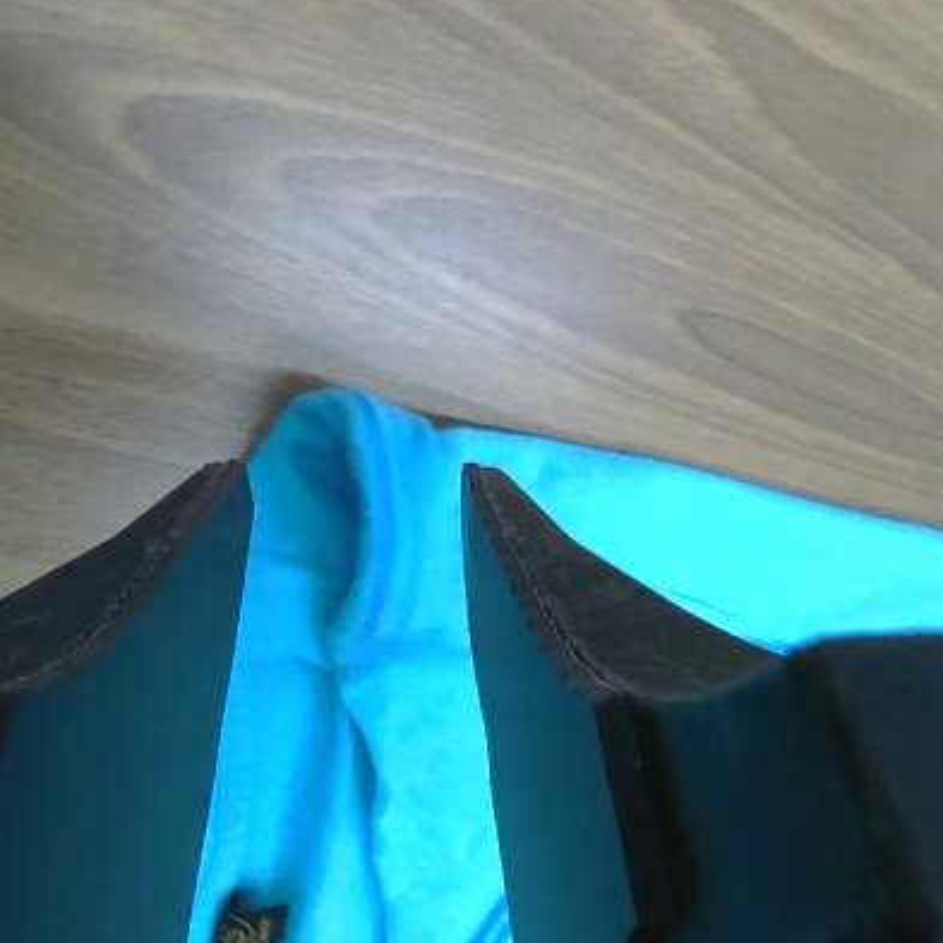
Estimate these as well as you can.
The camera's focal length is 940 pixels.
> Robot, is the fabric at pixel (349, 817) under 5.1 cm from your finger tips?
no
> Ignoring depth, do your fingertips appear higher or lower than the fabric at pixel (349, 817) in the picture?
higher
